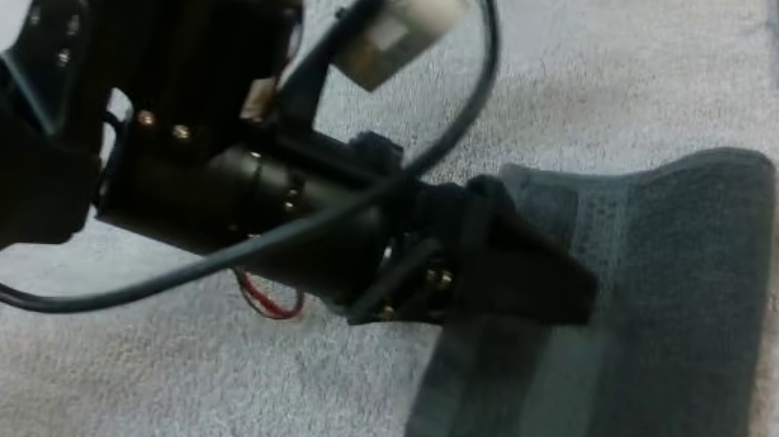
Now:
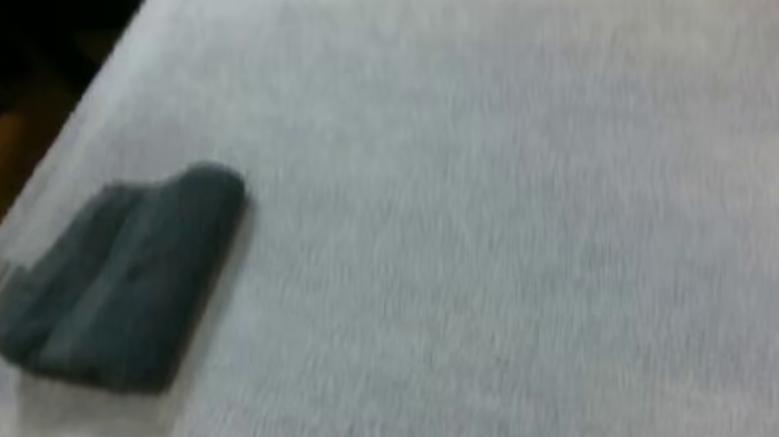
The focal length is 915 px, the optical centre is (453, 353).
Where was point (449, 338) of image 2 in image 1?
hidden
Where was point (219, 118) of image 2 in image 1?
hidden
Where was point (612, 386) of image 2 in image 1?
hidden
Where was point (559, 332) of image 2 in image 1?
hidden
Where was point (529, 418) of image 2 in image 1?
hidden
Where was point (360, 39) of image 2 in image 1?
out of view
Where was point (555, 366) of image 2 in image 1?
hidden
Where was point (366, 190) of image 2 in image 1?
hidden
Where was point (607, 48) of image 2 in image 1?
out of view
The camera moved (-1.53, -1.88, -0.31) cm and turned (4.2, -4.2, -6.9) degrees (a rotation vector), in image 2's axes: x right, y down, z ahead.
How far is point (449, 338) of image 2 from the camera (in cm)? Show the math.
Match in image 1: hidden, so can't triangulate
Depth ≈ 50.3 cm
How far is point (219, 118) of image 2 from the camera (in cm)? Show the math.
Match in image 1: hidden, so can't triangulate
Depth ≈ 66.2 cm
